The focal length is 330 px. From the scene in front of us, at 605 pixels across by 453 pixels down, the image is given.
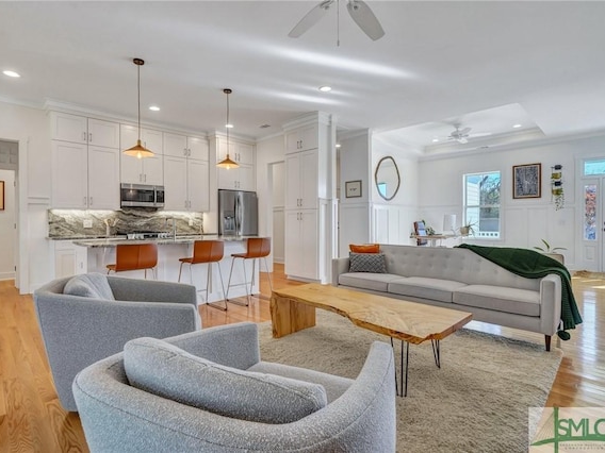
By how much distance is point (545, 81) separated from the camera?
13.8 feet

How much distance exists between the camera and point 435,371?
7.75ft

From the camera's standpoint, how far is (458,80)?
4.19m

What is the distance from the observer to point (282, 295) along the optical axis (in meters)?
3.02

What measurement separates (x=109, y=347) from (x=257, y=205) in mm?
5450

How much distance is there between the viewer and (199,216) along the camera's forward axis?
6769 millimetres

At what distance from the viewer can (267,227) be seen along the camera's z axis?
22.7ft

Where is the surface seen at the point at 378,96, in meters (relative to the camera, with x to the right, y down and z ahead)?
(1.10, -1.88, 4.71)

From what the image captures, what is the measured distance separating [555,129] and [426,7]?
5.28m

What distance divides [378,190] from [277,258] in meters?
3.06

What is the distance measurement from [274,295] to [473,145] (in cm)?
698

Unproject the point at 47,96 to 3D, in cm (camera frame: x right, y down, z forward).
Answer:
(-366, -187, 460)

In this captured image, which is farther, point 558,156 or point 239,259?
point 558,156

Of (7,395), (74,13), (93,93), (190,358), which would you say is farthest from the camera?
(93,93)

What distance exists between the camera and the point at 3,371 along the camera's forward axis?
2378 millimetres

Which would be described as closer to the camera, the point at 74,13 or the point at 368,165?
the point at 74,13

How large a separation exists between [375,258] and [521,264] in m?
1.54

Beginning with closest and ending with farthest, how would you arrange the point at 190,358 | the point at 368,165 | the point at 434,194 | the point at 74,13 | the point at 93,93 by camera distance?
1. the point at 190,358
2. the point at 74,13
3. the point at 93,93
4. the point at 368,165
5. the point at 434,194

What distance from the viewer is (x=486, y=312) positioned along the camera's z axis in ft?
9.81

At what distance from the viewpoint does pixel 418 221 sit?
815 centimetres

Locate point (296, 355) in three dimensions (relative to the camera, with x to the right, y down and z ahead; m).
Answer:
(-0.05, 1.05, 2.65)

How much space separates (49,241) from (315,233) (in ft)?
13.7
